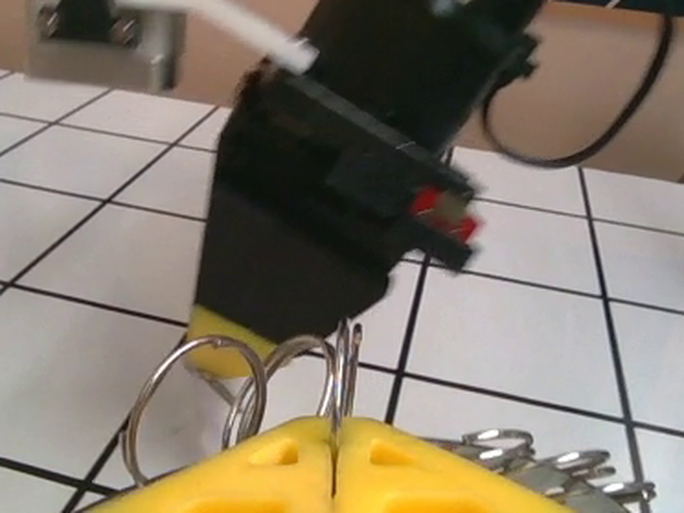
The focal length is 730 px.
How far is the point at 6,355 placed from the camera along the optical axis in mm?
320

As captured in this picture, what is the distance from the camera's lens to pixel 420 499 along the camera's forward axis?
7.5 cm

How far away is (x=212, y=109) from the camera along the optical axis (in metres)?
0.61

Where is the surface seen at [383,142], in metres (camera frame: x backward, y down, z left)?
(-0.170, -0.027, -0.010)

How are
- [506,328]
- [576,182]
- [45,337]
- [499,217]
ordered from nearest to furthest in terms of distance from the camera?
[45,337]
[506,328]
[499,217]
[576,182]

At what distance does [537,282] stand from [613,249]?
0.08m

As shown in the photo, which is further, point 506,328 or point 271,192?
point 506,328

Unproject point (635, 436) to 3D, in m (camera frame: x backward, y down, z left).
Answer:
(-0.316, 0.075, -0.123)

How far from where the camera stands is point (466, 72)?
0.19 meters

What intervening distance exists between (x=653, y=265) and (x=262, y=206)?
1.076 ft

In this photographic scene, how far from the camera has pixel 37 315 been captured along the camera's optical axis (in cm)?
34.6

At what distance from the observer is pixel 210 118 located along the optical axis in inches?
23.09

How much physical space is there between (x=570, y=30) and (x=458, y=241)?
0.48 metres

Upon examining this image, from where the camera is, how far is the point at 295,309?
206 mm

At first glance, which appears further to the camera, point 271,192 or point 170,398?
point 170,398

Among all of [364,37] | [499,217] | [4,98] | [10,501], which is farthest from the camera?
[4,98]

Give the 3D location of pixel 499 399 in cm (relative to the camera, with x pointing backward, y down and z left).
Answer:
(-32.8, 6.2, -6.9)

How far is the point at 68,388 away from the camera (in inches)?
12.10

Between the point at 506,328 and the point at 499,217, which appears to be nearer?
the point at 506,328

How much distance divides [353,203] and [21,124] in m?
0.43

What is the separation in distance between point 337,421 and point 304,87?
9.6cm

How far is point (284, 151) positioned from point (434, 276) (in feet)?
0.76

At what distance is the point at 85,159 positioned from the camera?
1.640 feet
